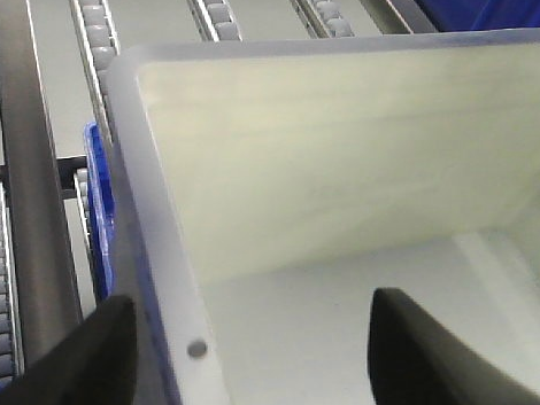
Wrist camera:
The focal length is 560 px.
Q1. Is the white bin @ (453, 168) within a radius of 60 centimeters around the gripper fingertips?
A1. yes

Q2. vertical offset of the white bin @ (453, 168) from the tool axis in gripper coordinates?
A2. down: 6.8 centimeters

